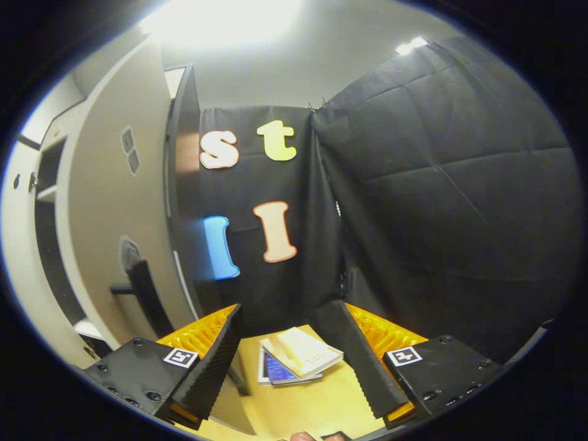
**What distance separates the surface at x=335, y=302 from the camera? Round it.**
34 inches

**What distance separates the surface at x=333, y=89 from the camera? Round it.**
41 inches

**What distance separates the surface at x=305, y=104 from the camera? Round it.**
41 inches

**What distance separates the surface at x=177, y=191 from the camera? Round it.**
11 inches

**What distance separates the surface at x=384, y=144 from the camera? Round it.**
24 inches

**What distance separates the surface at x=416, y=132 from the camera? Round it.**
19 inches

